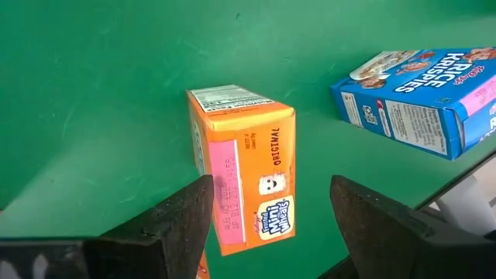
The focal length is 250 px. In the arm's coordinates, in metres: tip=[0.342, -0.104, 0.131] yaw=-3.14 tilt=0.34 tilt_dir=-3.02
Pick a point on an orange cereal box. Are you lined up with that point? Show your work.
Orange cereal box: pixel (242, 166)
Going straight down, the gripper lands at: (264, 176)
Offset right in the image ≈ -0.010 m
Offset up in the image ≈ 0.006 m
Image right, in the arm's axes = (cos(yaw), sin(yaw)) = (cos(-3.14), sin(-3.14)) = (-1.000, -0.002)
Image up, in the arm's axes = (-sin(yaw), cos(yaw)) = (0.002, -1.000)
Move = offset right × image right + offset up × image up = -0.010 × (-1.000, -0.002) + 0.006 × (0.002, -1.000) = (0.010, -0.006) m
Target = tip + move = (0.342, -0.104) + (0.010, -0.006) = (0.352, -0.110) m
Distance to move = √(0.010² + (-0.006)²) = 0.012 m
Lined up (within 0.02 m)? 0.012 < 0.02, so yes
